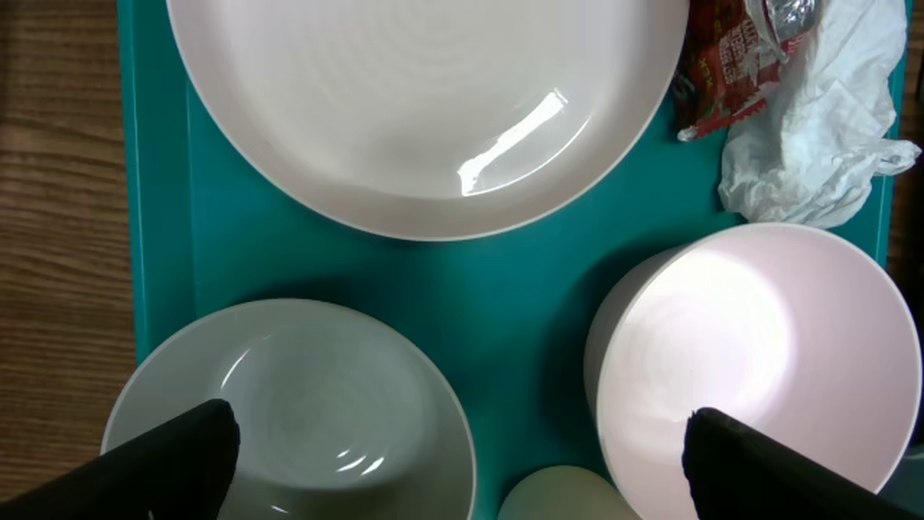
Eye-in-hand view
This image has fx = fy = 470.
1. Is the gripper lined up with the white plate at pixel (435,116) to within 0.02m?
nope
